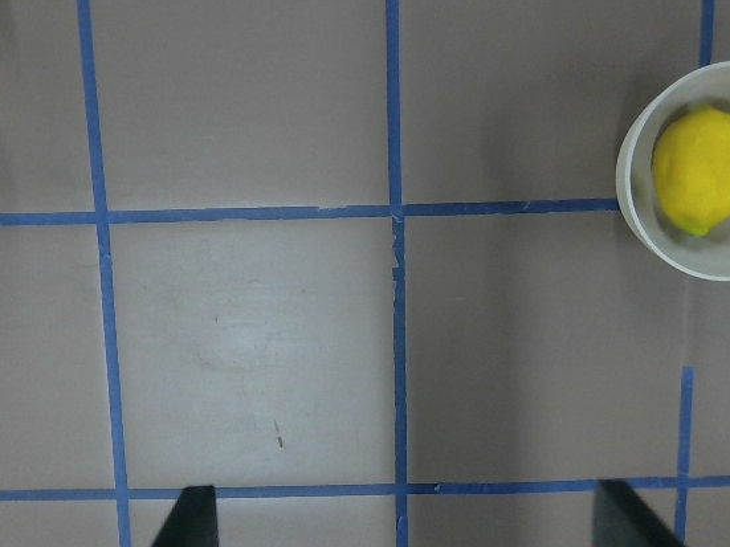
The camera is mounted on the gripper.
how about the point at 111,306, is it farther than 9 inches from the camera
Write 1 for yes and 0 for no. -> 1
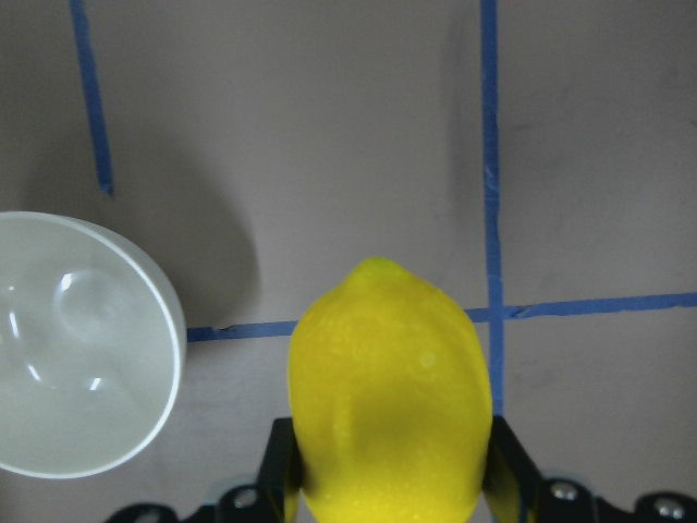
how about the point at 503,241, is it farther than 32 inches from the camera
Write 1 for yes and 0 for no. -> 0
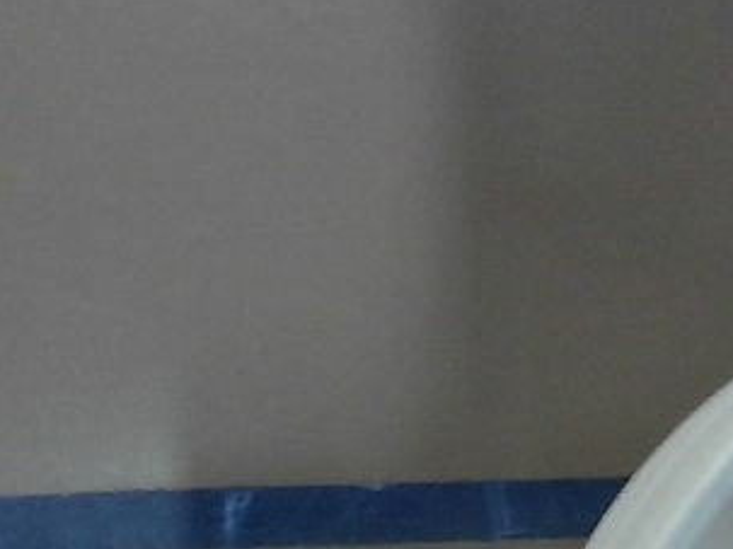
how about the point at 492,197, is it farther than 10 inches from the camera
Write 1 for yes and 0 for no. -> 0
